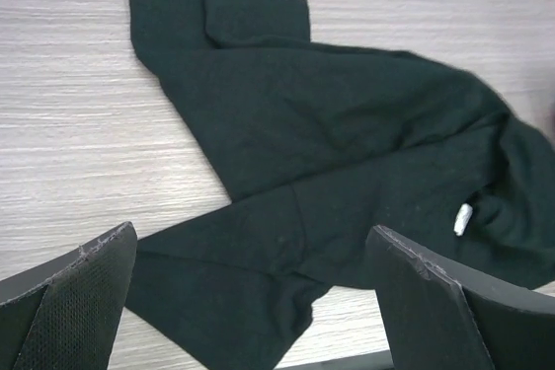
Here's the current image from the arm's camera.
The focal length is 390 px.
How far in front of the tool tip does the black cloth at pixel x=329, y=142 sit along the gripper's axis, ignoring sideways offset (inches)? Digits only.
8.9
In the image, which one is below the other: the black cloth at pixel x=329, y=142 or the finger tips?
the finger tips
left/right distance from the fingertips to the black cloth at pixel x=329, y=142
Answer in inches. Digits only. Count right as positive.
3.0
